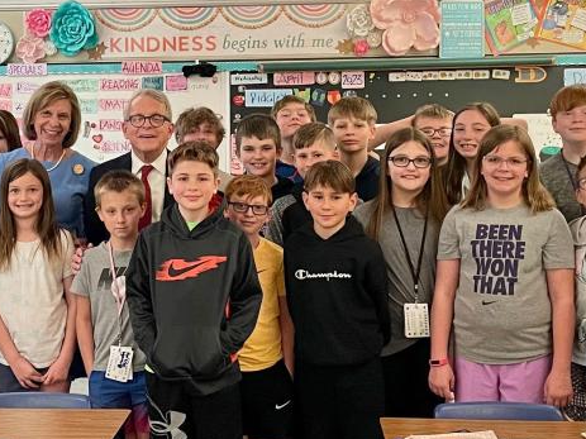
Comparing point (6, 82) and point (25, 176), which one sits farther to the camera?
point (6, 82)

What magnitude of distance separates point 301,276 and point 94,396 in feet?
2.81

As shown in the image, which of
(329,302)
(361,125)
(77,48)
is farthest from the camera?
(77,48)

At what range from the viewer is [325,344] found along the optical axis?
3.28 metres

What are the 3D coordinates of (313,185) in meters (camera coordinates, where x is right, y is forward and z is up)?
(0.07, 3.31, 0.12)

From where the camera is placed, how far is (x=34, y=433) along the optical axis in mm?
2569

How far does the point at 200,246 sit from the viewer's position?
3.10 meters

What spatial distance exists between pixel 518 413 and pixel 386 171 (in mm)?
1093

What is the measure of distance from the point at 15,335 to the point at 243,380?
0.86 meters

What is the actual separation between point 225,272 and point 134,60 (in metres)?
3.64

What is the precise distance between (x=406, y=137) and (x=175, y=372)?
3.99ft

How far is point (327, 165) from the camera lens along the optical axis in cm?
333

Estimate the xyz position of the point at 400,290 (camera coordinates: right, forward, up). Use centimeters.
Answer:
(39, 358, -26)

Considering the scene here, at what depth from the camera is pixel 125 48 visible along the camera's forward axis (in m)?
6.39

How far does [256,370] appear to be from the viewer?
3394mm

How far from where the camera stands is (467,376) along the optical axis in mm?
3405

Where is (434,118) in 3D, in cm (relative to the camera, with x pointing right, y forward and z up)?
(59, 410, 43)

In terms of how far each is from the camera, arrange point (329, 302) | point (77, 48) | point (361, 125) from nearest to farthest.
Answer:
point (329, 302), point (361, 125), point (77, 48)

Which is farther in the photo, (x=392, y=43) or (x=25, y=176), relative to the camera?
(x=392, y=43)

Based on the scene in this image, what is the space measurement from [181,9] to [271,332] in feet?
11.7

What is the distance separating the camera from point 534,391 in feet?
11.0

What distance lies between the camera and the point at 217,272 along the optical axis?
307cm

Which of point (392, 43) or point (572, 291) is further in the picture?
point (392, 43)
